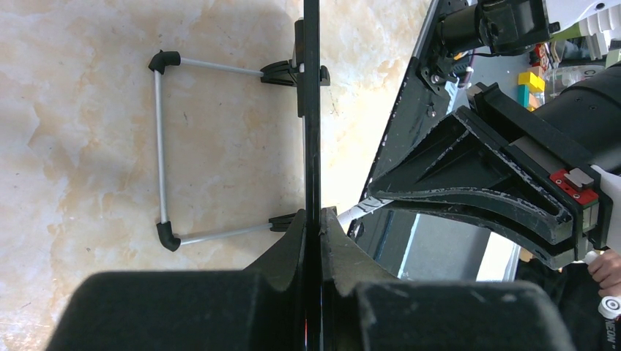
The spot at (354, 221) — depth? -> 40 centimeters.
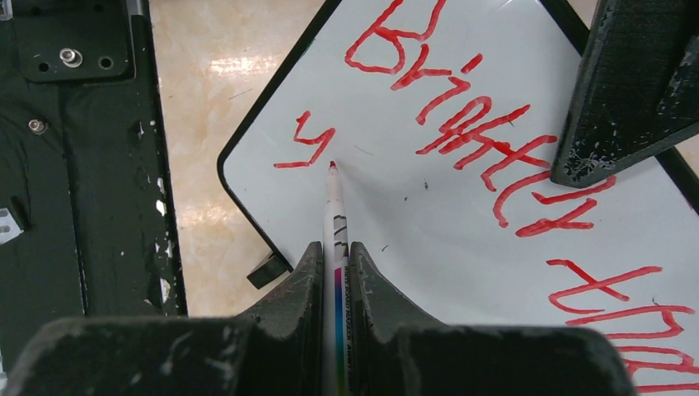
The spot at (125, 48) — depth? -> 26 centimeters.
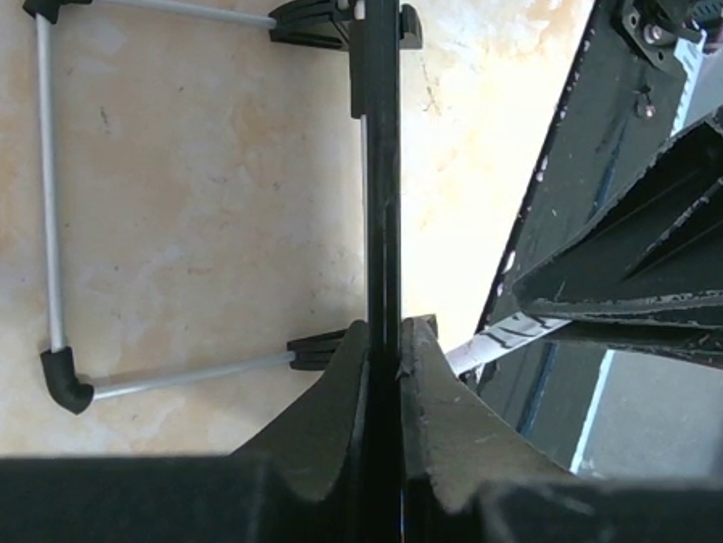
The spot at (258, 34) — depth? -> 30 centimeters.
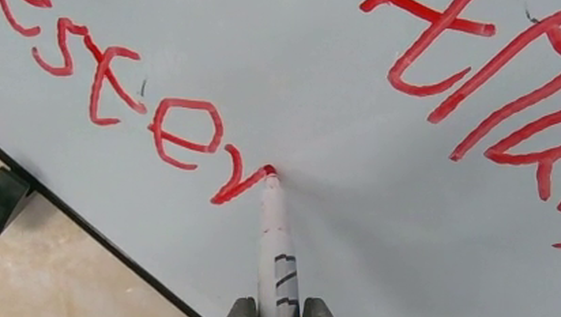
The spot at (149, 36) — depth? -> 18 centimeters.
